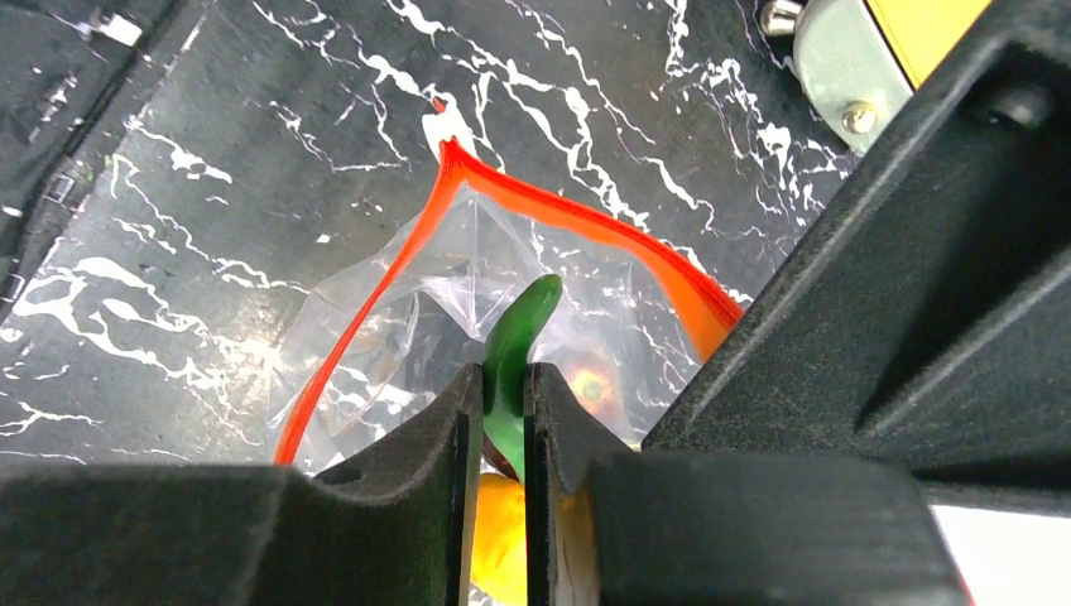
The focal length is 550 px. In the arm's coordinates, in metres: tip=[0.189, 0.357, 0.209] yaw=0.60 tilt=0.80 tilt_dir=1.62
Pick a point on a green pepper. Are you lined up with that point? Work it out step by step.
Green pepper: pixel (523, 318)
Spot straight below the gripper: (357, 276)
Error right in the image ≈ 0.000 m
Error up in the image ≈ 0.017 m, ignoring height (the point only appears below the landing spot because of the viewpoint)
Image right, in the arm's axes = (cos(yaw), sin(yaw)) = (cos(0.60), sin(0.60)) = (0.825, 0.565)
Image up, in the arm's axes = (-sin(yaw), cos(yaw)) = (-0.565, 0.825)
Move = error right · image right + error up · image up = 0.000 · (0.825, 0.565) + 0.017 · (-0.565, 0.825) = (-0.010, 0.014) m
Goal = tip + move = (0.189, 0.357) + (-0.010, 0.014) = (0.179, 0.371) m
Distance to move = √((-0.010)² + 0.014²) = 0.017 m
Lined up (within 0.02 m)? 0.017 < 0.02, so yes
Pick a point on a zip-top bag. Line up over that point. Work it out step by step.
Zip-top bag: pixel (379, 331)
Spot straight below the gripper: (357, 276)
Error right in the image ≈ 0.011 m
Error up in the image ≈ -0.034 m
Image right, in the arm's axes = (cos(yaw), sin(yaw)) = (cos(0.60), sin(0.60)) = (0.825, 0.565)
Image up, in the arm's axes = (-sin(yaw), cos(yaw)) = (-0.565, 0.825)
Move = error right · image right + error up · image up = 0.011 · (0.825, 0.565) + (-0.034) · (-0.565, 0.825) = (0.028, -0.022) m
Goal = tip + move = (0.189, 0.357) + (0.028, -0.022) = (0.217, 0.335) m
Distance to move = √(0.028² + (-0.022)²) = 0.036 m
Lined up to begin with (within 0.02 m)? 0.036 ≥ 0.02, so no
